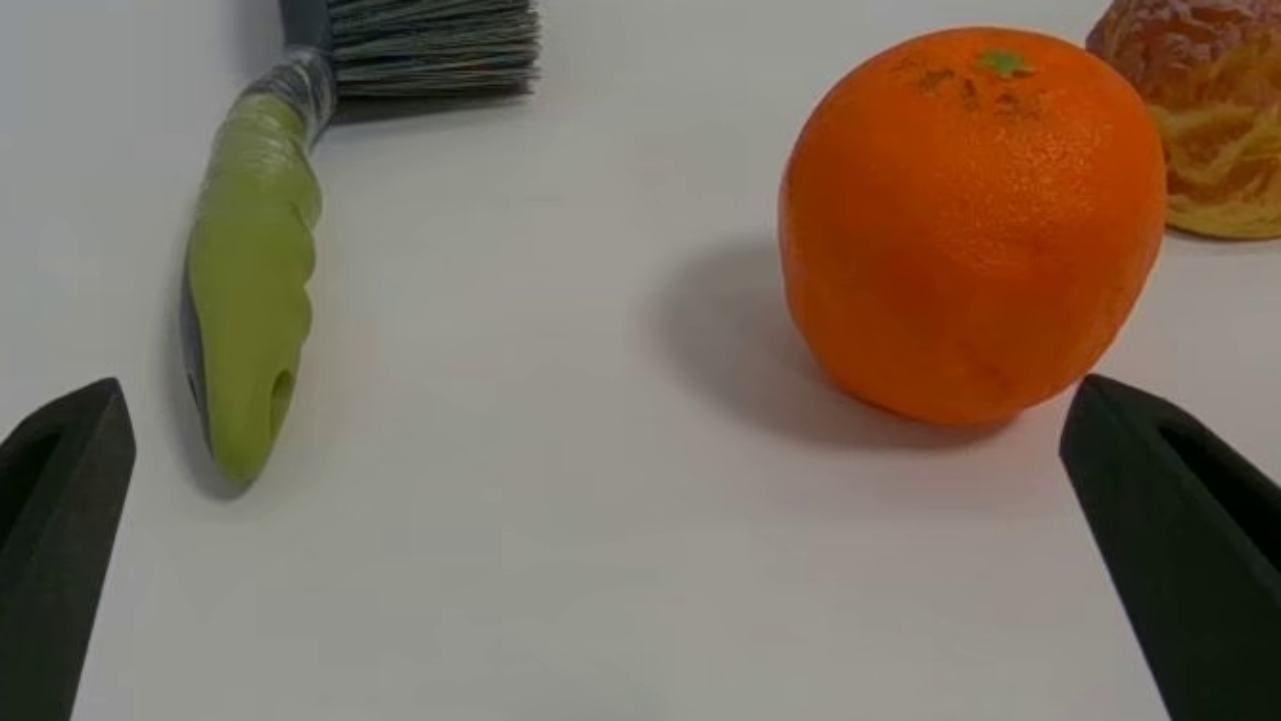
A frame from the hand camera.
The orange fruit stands 75 millimeters high.
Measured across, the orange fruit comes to 69 millimeters.
